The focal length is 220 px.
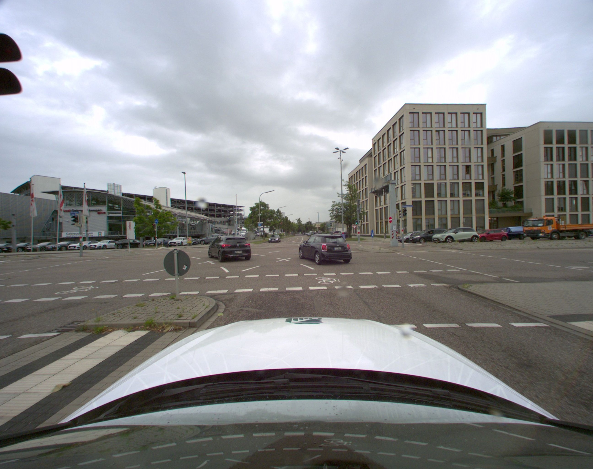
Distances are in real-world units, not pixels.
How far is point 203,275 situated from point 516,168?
70262 millimetres

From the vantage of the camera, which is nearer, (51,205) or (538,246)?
(538,246)

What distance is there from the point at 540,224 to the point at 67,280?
132 feet

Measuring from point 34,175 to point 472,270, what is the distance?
12127cm

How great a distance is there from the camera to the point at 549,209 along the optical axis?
46.2m

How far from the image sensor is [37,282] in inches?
305

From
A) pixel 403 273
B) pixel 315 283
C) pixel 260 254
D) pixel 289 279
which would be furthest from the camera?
pixel 260 254

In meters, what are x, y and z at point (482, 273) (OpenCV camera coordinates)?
(6.51, 1.40, 7.92)

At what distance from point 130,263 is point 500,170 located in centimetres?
7448

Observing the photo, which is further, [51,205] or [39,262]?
[51,205]

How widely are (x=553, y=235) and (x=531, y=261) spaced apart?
930 inches

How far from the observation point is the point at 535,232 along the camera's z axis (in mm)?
26206

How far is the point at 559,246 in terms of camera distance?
16030 mm

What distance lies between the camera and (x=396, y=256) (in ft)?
41.9

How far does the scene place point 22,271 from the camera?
10668 millimetres

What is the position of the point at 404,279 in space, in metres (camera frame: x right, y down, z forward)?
(3.37, 1.47, 7.21)

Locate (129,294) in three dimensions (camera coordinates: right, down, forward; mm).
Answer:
(-4555, 1612, 5893)

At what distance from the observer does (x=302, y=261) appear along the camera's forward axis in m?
11.8

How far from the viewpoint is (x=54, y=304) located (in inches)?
207

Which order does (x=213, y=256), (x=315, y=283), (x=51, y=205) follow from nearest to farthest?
(x=315, y=283) < (x=213, y=256) < (x=51, y=205)

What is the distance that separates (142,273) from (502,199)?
66.7 metres

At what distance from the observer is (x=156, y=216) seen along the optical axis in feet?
98.0

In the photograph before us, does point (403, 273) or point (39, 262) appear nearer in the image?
point (403, 273)
